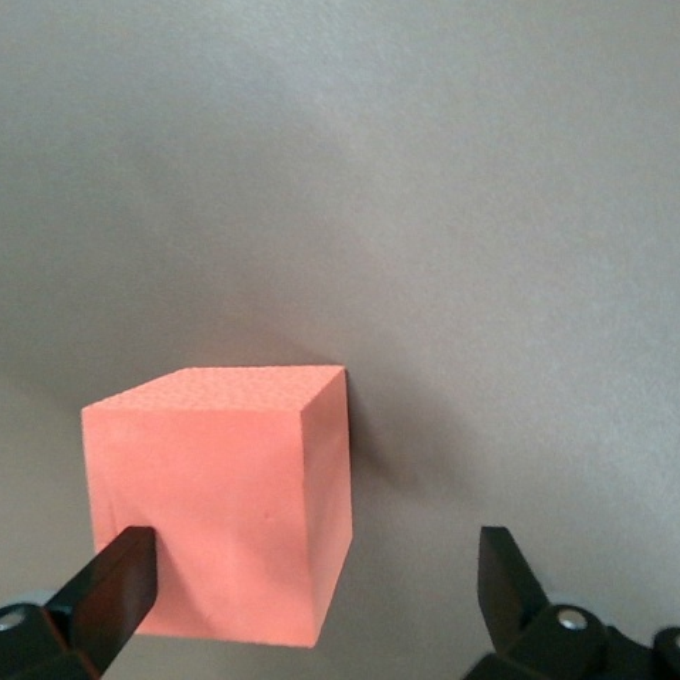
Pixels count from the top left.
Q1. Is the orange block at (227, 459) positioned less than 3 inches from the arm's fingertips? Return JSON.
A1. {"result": true}

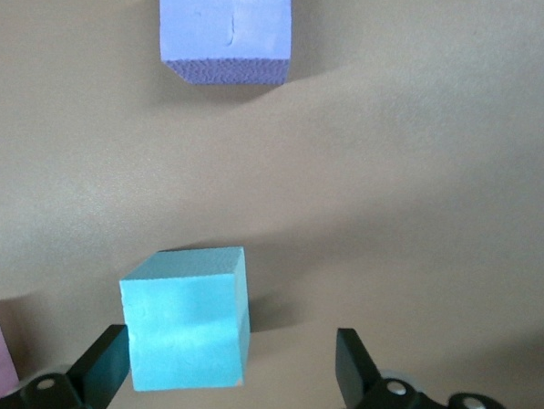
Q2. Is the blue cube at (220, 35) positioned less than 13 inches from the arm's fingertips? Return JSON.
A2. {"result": true}

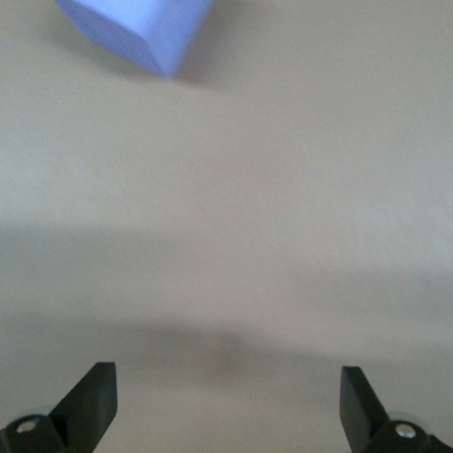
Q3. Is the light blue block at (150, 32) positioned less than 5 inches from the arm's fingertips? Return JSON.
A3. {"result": false}

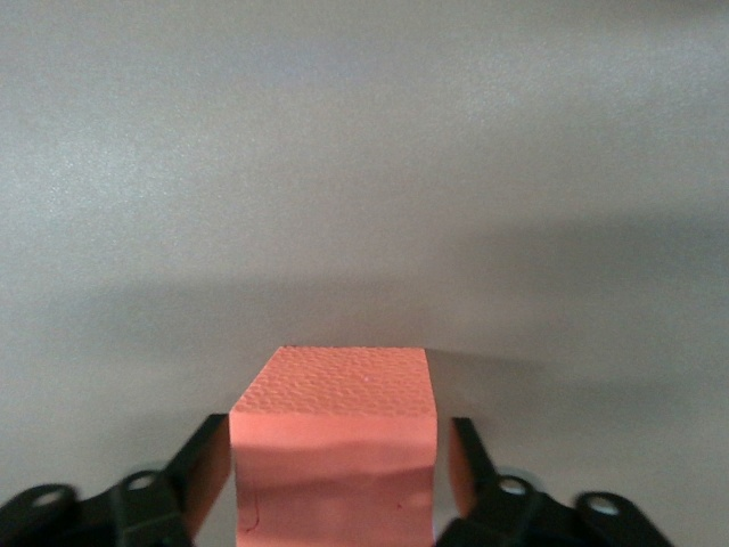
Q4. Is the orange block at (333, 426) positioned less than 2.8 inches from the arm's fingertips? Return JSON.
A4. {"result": true}

